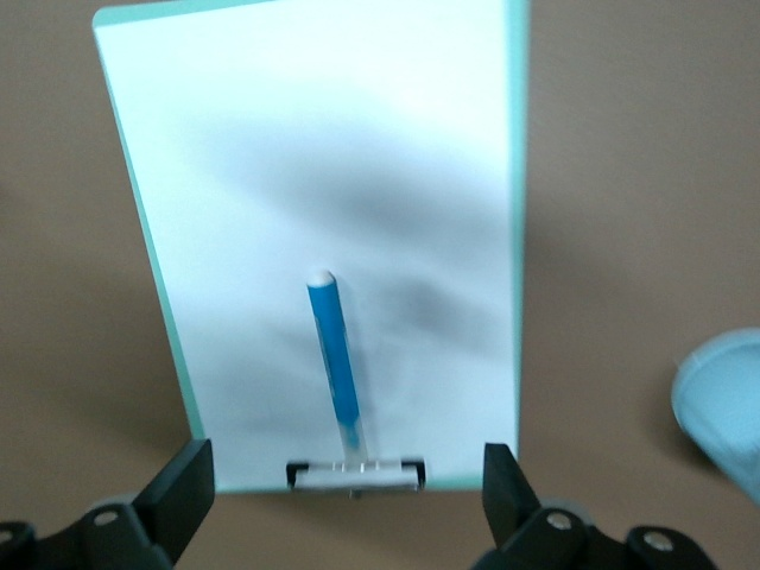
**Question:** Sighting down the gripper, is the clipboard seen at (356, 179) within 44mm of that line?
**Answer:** No

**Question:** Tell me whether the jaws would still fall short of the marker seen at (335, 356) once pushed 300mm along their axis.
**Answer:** No

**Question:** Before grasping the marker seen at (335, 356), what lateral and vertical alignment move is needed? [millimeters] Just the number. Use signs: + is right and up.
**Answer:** [-17, +4]

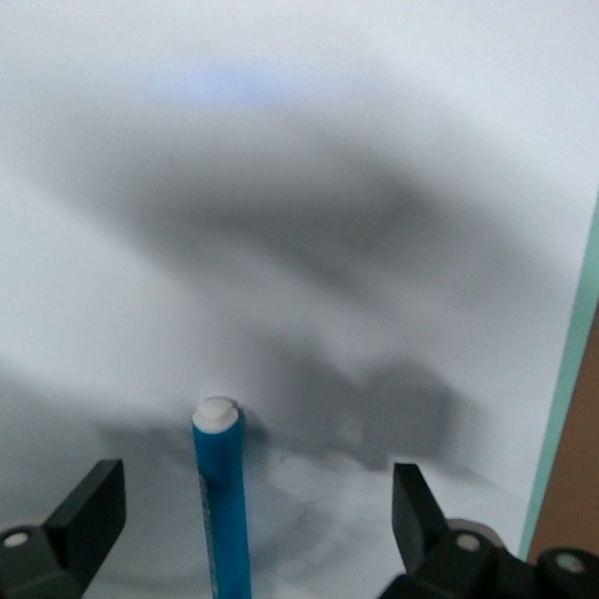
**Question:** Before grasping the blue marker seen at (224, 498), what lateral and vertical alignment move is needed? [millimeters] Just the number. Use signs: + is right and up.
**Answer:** [-13, -7]

